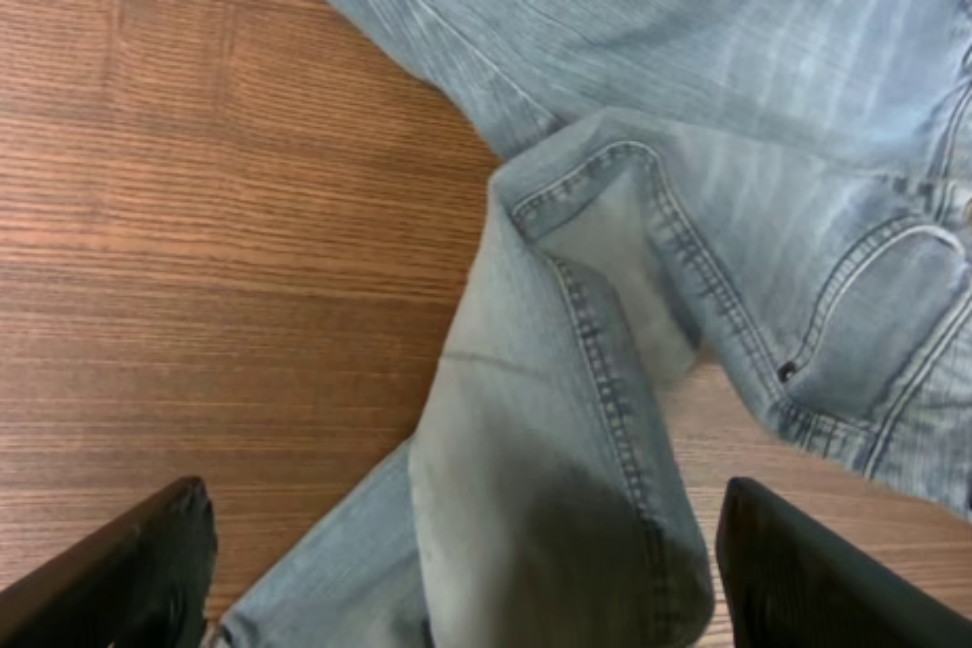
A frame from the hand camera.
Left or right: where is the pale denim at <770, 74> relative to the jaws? Right
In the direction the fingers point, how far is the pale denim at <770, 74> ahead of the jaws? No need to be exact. About 10 in
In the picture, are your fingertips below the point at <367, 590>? No
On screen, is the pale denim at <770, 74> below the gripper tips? No
